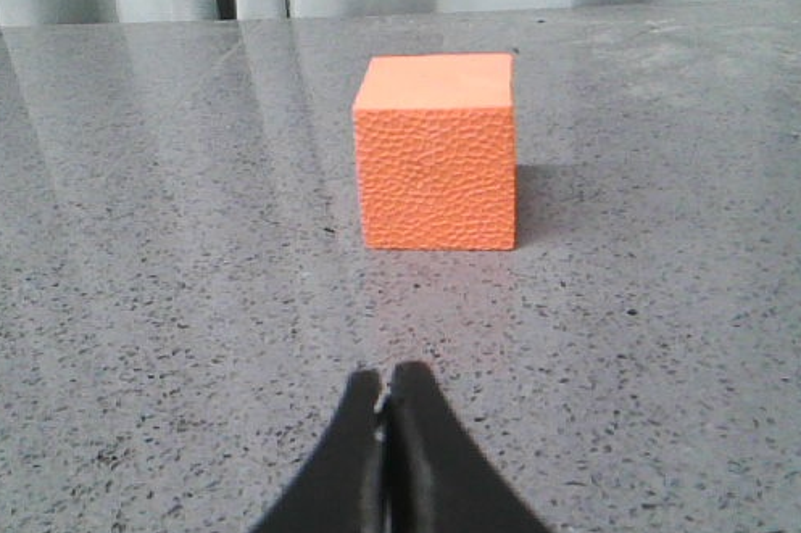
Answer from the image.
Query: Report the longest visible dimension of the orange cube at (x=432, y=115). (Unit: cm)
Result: ~8.2 cm
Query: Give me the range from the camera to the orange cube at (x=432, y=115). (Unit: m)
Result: ~0.285 m
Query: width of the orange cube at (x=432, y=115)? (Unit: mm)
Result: ~58 mm
